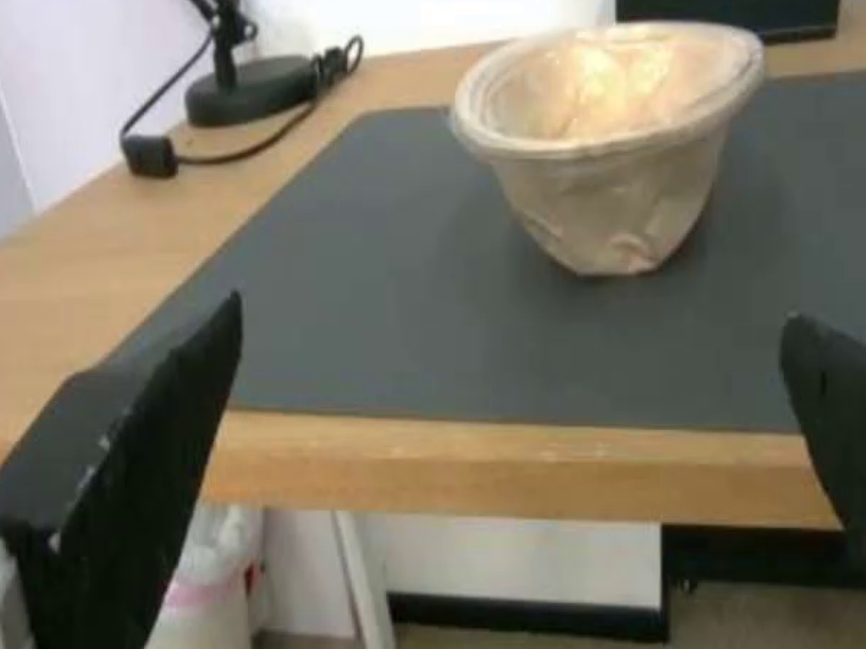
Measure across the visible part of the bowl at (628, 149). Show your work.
Real size ≈ 11.6 cm
Opposite edges: (466, 149), (722, 149)
Apparent size = 722 − 466 = 256 px
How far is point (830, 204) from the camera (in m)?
0.376
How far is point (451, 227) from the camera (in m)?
0.432
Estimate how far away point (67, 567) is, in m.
0.077
